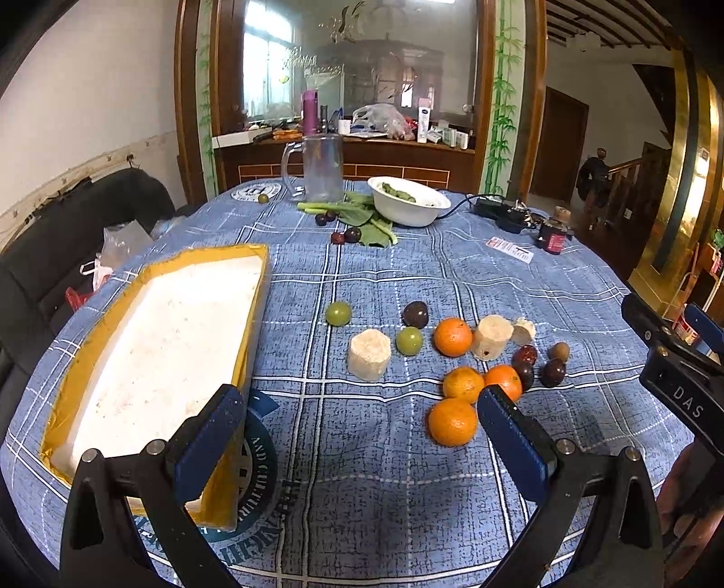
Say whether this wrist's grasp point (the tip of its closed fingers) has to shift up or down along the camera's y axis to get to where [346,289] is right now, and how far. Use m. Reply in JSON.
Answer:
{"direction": "up", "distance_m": 0.052}

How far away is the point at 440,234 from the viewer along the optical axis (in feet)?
1.453

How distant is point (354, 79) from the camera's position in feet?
3.205

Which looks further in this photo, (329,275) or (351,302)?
(329,275)

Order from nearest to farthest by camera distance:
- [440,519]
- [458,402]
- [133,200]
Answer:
[440,519] → [458,402] → [133,200]

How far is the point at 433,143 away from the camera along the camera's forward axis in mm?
1029

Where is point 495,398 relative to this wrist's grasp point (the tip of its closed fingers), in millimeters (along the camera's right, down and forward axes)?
(52, 1, -38)

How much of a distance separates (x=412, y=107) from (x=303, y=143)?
3.015 feet

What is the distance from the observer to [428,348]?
252 millimetres

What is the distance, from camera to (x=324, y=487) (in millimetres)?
150

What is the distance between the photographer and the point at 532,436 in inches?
2.63

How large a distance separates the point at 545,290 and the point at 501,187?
3.682 ft

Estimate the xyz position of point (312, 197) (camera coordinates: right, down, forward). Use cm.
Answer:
(-9.5, -21.1, 51.3)

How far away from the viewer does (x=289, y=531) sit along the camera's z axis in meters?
0.122

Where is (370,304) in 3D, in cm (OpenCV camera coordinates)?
(1.0, -0.1, 29.8)

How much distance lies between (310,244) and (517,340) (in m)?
0.296

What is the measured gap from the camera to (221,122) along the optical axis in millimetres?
1017

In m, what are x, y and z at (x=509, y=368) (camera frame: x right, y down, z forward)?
(0.121, 0.052, 0.198)

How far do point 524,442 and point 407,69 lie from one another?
1396 mm

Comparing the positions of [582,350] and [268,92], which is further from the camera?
[268,92]

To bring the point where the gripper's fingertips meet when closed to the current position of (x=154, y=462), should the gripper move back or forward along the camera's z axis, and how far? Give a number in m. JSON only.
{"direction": "back", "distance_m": 0.079}

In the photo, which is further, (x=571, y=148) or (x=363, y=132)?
(x=571, y=148)

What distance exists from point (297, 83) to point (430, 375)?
4.739 feet

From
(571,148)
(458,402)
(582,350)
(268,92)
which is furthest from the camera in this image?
(571,148)

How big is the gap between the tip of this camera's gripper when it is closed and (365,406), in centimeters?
8.3

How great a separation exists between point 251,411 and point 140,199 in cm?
127.3

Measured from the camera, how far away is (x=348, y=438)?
0.182 metres
